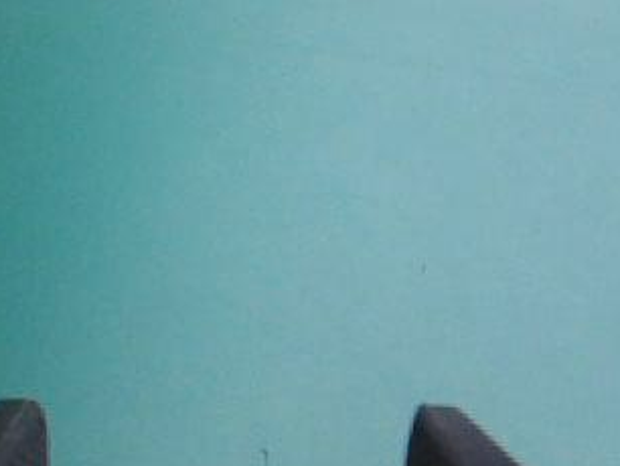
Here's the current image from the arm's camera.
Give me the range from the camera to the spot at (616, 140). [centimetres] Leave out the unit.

39

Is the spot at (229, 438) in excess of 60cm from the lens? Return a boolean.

false

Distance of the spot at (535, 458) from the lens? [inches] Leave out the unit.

14

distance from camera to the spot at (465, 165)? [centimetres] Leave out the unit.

39

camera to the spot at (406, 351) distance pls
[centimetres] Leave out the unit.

36

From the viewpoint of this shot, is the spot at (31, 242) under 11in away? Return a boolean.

false

